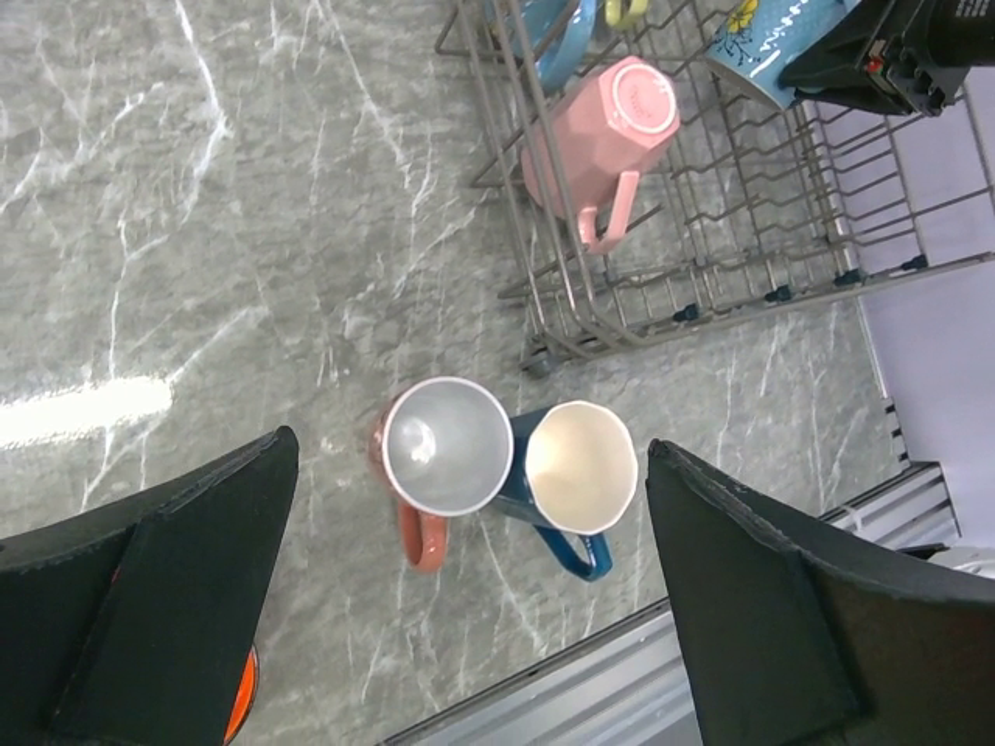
Query: If a robot misplaced the orange mug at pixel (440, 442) onto the handle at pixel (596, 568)'s location, which direction in the image fixes it, left or right?
A. left
B. right
Result: A
Query: Printed on a clear overhead transparency and flipped over, which side of the orange mug would the handle show up on, left or right?
A. right
B. left
Result: B
Query: To make more packing room between the gripper and the pink cup, which direction should the pink cup be pushed, as seen from the camera, left or right?
A. left
B. right
Result: B
